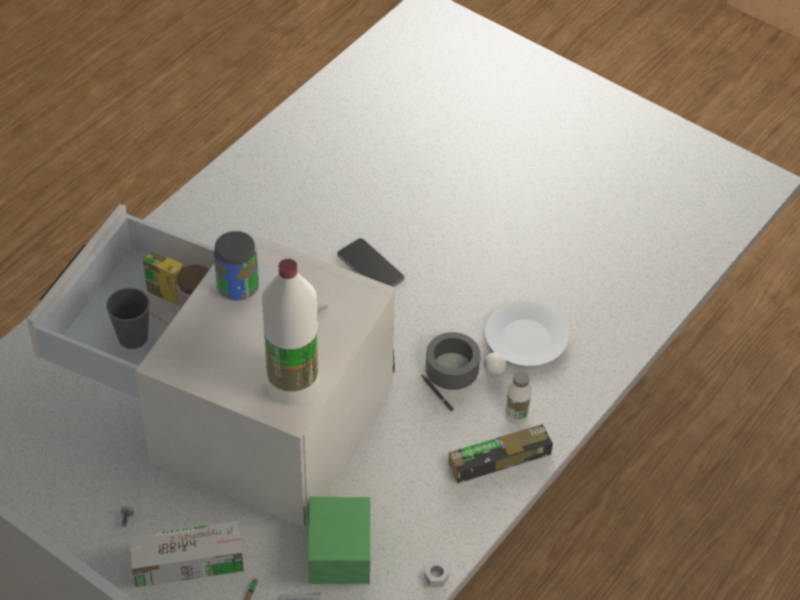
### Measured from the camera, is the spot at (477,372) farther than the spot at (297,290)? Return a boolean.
true

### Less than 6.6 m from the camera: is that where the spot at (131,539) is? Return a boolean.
true

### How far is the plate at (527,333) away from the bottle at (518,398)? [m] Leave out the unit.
0.23

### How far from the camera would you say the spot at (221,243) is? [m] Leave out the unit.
2.93

